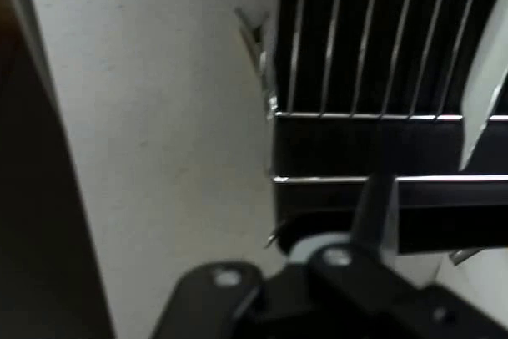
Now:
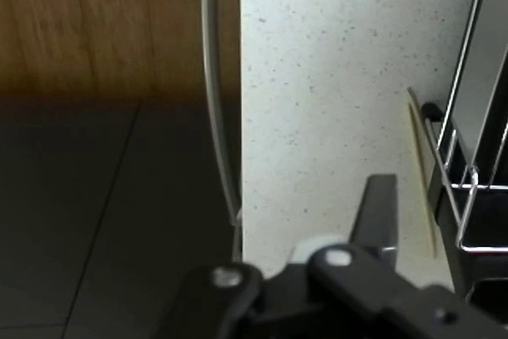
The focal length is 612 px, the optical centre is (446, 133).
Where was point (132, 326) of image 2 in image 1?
[1, 270]
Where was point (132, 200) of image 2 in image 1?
[8, 139]
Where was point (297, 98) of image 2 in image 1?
[105, 19]
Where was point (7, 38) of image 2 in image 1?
out of view
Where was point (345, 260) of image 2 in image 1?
on the gripper
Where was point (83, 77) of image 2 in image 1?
out of view
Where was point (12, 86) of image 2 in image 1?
out of view
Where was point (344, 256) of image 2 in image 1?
on the gripper
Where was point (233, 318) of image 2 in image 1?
on the gripper
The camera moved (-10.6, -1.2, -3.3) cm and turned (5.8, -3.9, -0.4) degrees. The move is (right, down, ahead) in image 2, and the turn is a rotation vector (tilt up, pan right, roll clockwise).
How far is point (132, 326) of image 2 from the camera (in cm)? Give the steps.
In image 1: (1, 270)
Lens distortion: small
Without the rotation = (1, 270) rotated by (-5.8, 3.9, 0.4) degrees = (50, 326)
Shift in x = 50 - 132 = -82 px
Pixels from centre = 50 - 446 = -396 px
Depth = (focal length · move right - pixels from centre · move ahead) / shift = (612 · (-10.6) - (-396) · (-3.3)) / (-82) = (-6487.2 - 1306.8) / (-82) = -7794 / (-82) = 95.0 cm
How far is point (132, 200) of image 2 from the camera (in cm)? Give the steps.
In image 1: (8, 139)
Lens distortion: small
Without the rotation = (8, 139) rotated by (-5.8, 3.9, 0.4) degrees = (66, 197)
Shift in x = 66 - 132 = -66 px
Pixels from centre = 66 - 446 = -380 px
Depth = (focal length · move right - pixels from centre · move ahead) / shift = (612 · (-10.6) - (-380) · (-3.3)) / (-66) = (-6487.2 - 1254) / (-66) = -7741.2 / (-66) = 117.3 cm
